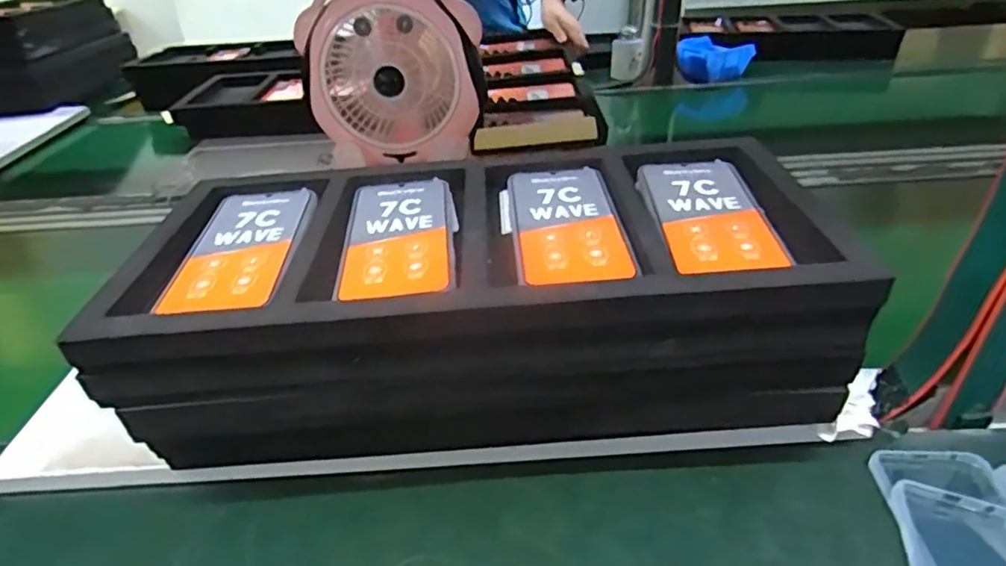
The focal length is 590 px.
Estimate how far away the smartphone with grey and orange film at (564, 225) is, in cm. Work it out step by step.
Edge pixels: (515, 247), (630, 248)
Real size ≈ 8.5 cm
Apparent size = √((630 - 515)² + (248 - 247)²) = 115 px
Distance from the camera = focal length · real size / apparent size = 590 · 8.5 / 115 = 43.6 cm
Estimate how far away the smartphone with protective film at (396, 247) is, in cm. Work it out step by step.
Edge pixels: (346, 231), (457, 231)
Real size ≈ 8.2 cm
Apparent size = 457 - 346 = 111 px
Distance from the camera = focal length · real size / apparent size = 590 · 8.2 / 111 = 43.6 cm
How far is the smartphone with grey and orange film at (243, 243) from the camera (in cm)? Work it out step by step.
Edge pixels: (151, 312), (316, 194)
Real size ≈ 14.7 cm
Apparent size = √((316 - 151)² + (312 - 194)²) = 203 px
Distance from the camera = focal length · real size / apparent size = 590 · 14.7 / 203 = 42.7 cm
